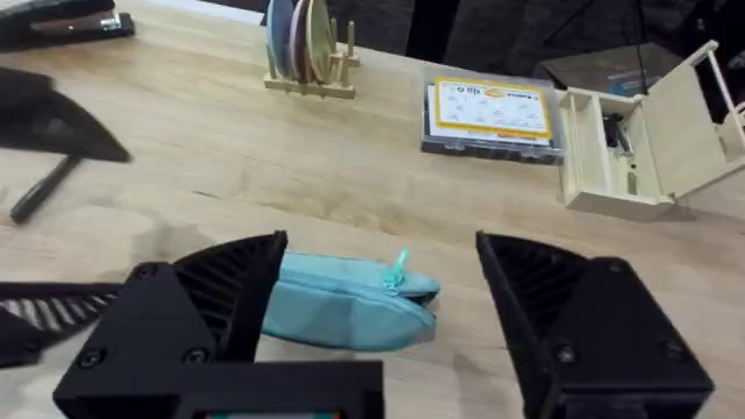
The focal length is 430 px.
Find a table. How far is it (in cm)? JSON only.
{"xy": [292, 175], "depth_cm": 54.1}
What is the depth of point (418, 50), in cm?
167.0
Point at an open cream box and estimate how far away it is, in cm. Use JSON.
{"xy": [640, 144], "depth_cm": 59.3}
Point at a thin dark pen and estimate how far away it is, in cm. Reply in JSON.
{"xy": [45, 189], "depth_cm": 48.9}
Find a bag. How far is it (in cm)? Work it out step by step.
Position in the image: (339, 304)
Opposite edges: (350, 258), (350, 349)
Span in the image = 349 - 258 = 91 px
Physical span ~ 8.8 cm
Depth = focal length * physical span / span in the image = 430 * 8.8 / 91 = 41.6 cm
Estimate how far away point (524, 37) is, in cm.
214.1
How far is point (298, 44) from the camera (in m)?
0.539
